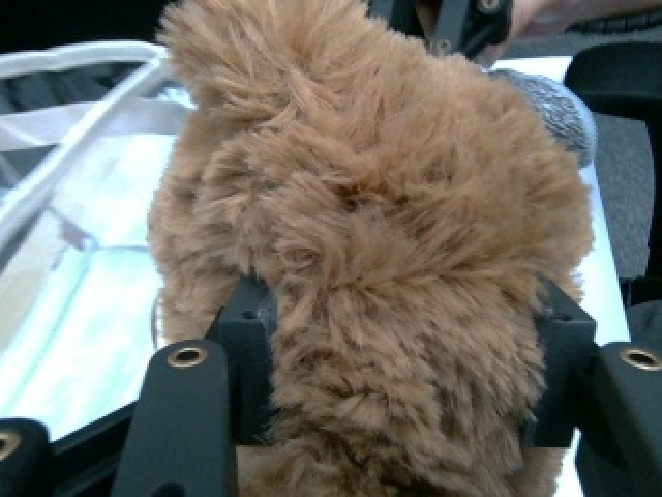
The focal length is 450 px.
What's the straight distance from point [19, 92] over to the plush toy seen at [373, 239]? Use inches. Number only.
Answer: 11.9
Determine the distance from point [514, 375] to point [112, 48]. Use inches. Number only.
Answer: 11.2
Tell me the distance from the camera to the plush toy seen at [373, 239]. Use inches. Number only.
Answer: 3.2
